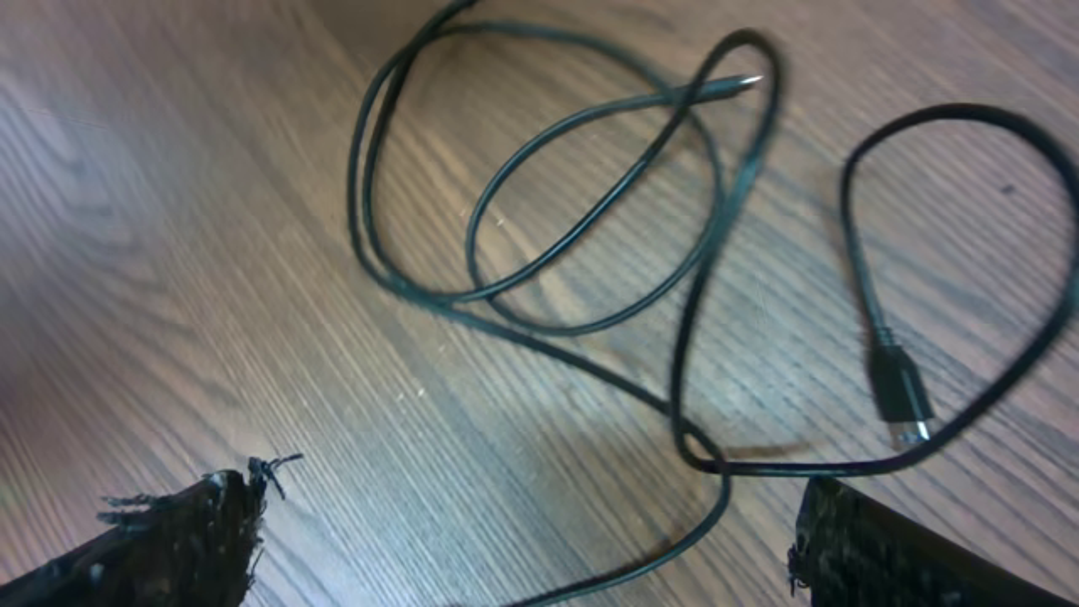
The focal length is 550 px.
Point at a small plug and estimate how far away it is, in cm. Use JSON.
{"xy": [901, 397], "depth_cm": 21.0}
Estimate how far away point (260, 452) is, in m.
0.27
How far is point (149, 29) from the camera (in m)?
0.32
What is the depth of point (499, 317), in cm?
25.4
